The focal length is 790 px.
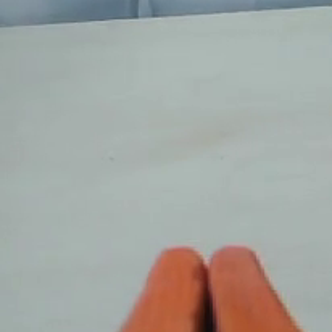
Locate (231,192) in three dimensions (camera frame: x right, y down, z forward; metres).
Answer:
(0.038, 0.015, 0.464)

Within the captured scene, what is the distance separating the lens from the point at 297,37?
2.072ft

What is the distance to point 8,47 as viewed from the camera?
677mm

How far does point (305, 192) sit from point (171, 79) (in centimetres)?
17.6

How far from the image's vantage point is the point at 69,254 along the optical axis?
43.6 cm

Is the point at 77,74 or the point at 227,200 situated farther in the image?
the point at 77,74

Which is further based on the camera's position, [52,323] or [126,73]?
[126,73]

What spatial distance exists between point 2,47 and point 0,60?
0.029 metres

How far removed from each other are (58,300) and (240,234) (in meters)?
0.102

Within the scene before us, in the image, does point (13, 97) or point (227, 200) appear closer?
point (227, 200)

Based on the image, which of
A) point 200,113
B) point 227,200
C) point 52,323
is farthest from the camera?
point 200,113

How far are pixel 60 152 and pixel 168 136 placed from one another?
71 mm

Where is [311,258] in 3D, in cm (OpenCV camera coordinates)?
(7.5, 4.7, 40.9)

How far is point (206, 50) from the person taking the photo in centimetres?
62.9

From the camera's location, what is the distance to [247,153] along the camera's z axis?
496mm

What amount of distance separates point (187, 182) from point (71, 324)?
0.403 ft

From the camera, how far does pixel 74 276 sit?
42.0 centimetres

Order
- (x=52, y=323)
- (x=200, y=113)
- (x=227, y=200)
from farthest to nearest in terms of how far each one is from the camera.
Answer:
(x=200, y=113) > (x=227, y=200) > (x=52, y=323)

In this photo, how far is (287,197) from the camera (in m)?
0.455

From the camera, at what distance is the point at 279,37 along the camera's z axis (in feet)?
2.083

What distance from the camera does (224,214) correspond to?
448 millimetres

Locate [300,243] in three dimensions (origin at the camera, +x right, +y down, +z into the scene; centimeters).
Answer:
(7.1, 4.1, 42.0)
